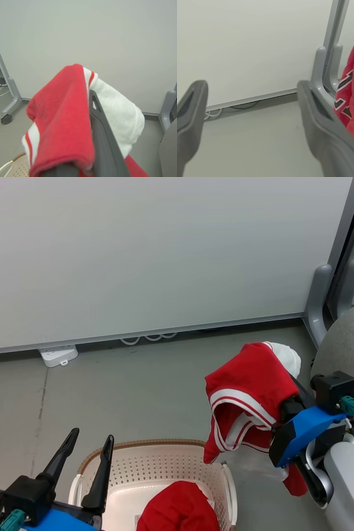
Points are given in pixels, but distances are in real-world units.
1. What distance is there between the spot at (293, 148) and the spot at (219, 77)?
32.1 centimeters.
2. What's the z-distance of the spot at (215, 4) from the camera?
60.8 centimeters.
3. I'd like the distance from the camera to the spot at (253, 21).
68.1 centimeters.
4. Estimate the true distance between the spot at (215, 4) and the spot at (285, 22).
22.6 centimeters.
